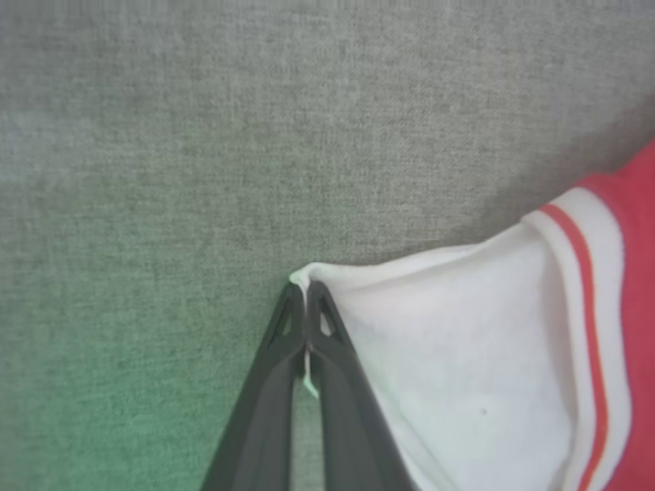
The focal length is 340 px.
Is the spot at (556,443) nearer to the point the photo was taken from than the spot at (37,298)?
no

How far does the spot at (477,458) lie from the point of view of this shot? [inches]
4.3 inches

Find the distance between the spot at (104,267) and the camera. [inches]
3.2 inches

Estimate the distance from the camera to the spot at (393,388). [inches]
3.8 inches

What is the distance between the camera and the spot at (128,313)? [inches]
3.3 inches

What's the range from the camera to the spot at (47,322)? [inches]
3.1 inches

